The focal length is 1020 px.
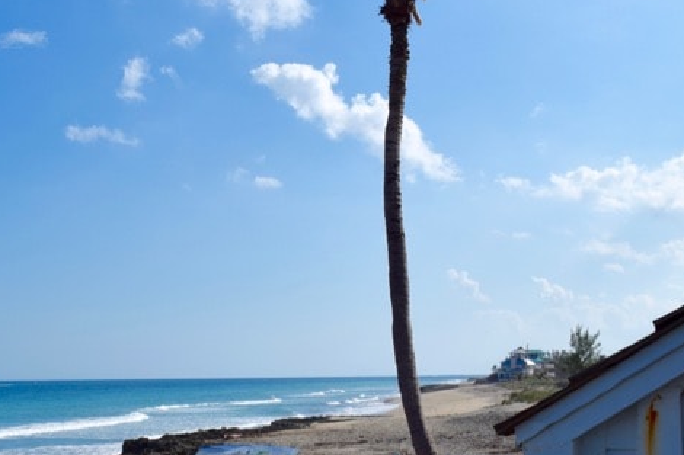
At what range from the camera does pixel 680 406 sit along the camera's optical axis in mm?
4760

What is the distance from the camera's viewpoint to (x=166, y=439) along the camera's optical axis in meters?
40.3

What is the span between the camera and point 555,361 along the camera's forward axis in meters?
46.9

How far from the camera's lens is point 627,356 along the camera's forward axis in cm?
475

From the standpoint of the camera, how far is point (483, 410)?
180ft

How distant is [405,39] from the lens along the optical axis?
15.7m

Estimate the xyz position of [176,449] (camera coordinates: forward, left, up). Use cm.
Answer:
(3624, 596, -805)

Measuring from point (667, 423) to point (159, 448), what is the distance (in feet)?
112

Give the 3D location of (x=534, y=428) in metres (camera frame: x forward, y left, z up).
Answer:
(4.92, -0.90, -0.95)

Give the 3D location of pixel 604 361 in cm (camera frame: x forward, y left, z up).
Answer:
(474, -117, -61)

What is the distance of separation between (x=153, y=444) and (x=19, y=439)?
21356 millimetres

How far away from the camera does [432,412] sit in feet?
223

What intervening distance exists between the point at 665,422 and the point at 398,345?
1097cm

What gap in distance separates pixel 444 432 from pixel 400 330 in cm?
3007

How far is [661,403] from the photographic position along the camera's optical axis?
15.7 ft

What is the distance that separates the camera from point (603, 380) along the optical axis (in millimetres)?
4805
